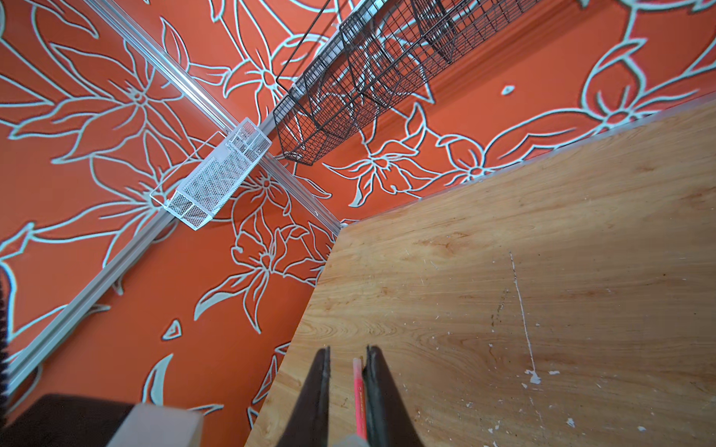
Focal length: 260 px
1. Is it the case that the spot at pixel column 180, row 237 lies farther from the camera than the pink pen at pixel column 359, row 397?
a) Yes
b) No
a
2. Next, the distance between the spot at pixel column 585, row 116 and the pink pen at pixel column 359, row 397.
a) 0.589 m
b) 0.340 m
a
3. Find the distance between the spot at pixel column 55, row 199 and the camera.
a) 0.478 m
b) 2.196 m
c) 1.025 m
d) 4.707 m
a
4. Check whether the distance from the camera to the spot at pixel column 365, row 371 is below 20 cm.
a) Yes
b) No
a
